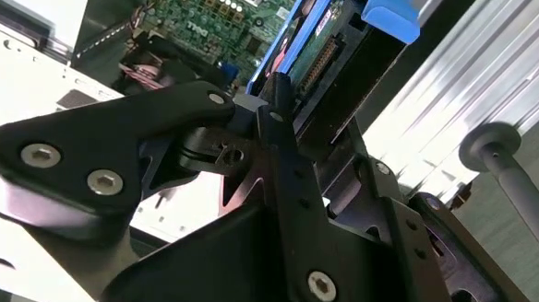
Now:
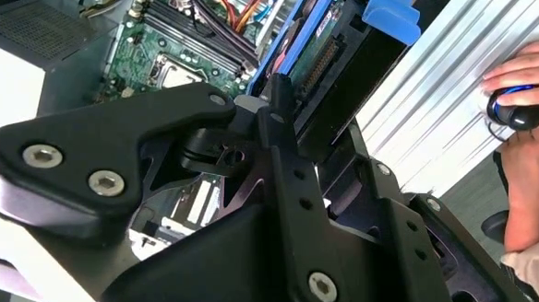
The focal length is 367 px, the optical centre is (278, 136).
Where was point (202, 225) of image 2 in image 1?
hidden
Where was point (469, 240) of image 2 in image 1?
on the gripper
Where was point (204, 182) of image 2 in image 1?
hidden
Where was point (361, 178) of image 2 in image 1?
on the gripper
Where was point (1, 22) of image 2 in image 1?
out of view
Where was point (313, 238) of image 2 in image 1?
on the gripper
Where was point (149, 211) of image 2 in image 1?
hidden
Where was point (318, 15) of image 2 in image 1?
moved
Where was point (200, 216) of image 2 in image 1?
hidden
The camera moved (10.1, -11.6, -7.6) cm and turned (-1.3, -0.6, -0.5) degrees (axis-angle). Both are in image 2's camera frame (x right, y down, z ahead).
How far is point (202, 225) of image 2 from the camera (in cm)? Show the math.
In image 1: hidden, so can't triangulate
Depth by eye ≈ 48.9 cm
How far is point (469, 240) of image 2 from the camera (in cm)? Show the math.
In image 1: it moves with the camera, so can't triangulate
Depth by eye ≈ 10.8 cm
